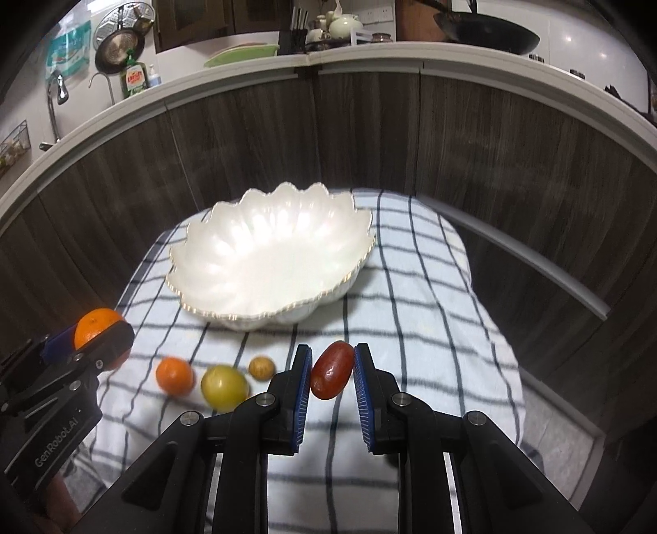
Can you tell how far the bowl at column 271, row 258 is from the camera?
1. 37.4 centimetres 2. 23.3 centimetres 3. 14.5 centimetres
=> 1.
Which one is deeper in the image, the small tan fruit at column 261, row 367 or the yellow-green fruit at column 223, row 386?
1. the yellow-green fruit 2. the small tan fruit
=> 2.
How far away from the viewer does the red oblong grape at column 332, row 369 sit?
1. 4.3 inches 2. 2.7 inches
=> 1.
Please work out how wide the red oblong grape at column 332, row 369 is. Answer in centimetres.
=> 1.7 centimetres
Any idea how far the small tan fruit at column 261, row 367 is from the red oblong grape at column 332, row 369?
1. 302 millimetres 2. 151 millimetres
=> 2.
